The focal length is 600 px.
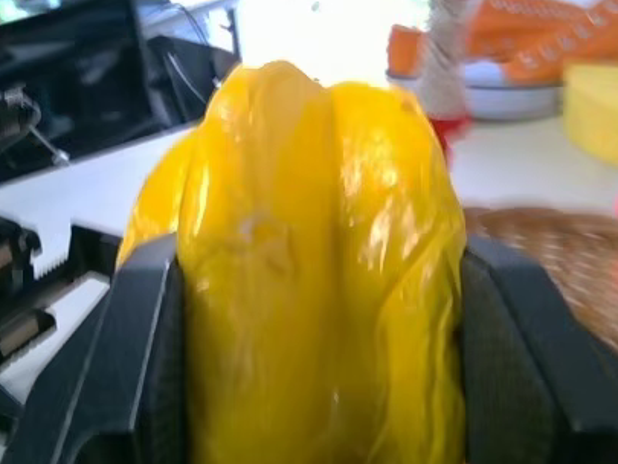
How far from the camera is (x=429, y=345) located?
7.7 centimetres

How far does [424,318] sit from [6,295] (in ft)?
0.72

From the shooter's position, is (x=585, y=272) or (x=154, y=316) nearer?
(x=154, y=316)

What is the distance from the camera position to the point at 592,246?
27.3 centimetres

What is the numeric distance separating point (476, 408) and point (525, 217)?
222mm

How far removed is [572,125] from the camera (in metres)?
0.53

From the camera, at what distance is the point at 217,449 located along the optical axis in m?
0.07

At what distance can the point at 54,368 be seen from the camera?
2.42 inches

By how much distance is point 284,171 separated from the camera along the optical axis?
82mm

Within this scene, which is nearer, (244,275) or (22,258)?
(244,275)

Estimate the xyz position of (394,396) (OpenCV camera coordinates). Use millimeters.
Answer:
(10, 20, 76)

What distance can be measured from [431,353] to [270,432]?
0.02m

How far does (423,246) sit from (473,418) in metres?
0.02

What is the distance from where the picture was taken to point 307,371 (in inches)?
2.95

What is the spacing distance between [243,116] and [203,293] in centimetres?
2.6

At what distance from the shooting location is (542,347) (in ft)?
0.21

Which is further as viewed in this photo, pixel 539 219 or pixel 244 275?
pixel 539 219

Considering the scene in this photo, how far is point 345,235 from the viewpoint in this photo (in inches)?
3.27

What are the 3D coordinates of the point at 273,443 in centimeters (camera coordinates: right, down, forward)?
(-0.4, 2.5, 7.2)

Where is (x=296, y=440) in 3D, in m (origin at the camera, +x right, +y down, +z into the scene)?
(-0.002, 0.025, 0.073)

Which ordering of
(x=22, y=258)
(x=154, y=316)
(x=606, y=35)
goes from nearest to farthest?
(x=154, y=316), (x=22, y=258), (x=606, y=35)

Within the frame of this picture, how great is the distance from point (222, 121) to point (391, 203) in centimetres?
2.6

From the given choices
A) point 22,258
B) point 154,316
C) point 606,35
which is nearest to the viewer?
point 154,316
